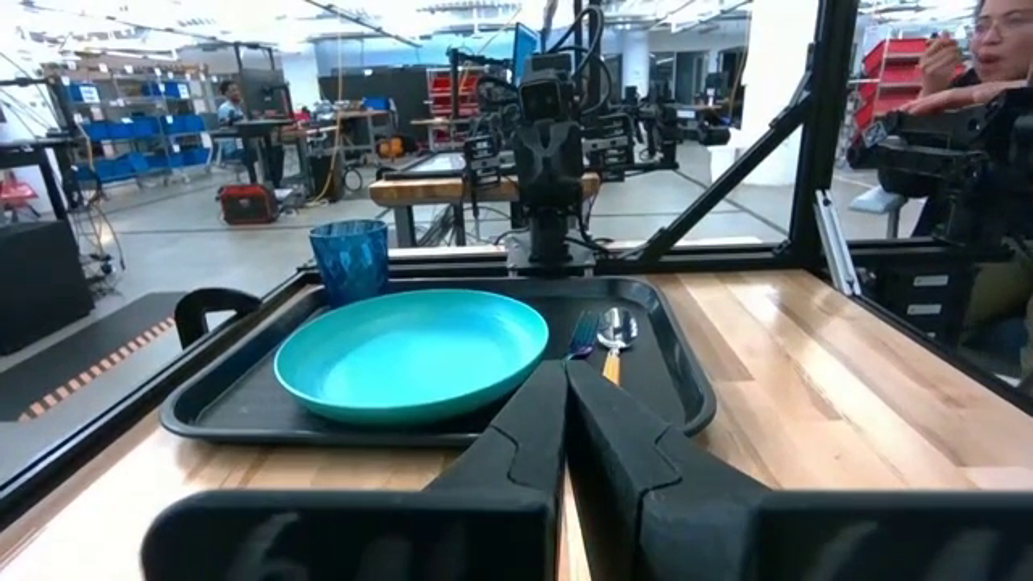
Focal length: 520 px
Suppose a toy car drives from the cup straight to the photo's right side. Does it have to cross the middle of the photo? yes
To hold on to the cup with a single half-width crop, which side should I cut away, right or left? right
